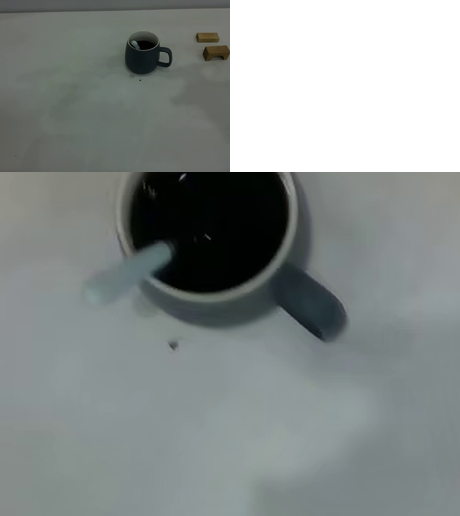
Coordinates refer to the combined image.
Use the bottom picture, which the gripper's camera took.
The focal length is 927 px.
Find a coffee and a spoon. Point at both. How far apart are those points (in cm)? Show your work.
Coffee: at (213, 212), depth ≈ 43.9 cm
Spoon: at (124, 273), depth ≈ 42.0 cm
Gap across the image ≈ 5.2 cm
Depth gap = 43.9 - 42.0 = 1.9 cm
Distance = √(gap across the image² + depth gap²) = √(5.2² + 1.9²) = 5.5 cm
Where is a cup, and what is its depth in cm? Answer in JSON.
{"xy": [309, 299], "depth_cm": 40.9}
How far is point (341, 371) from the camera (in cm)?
50.2
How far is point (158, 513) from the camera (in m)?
0.52
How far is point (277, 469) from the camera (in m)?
0.51
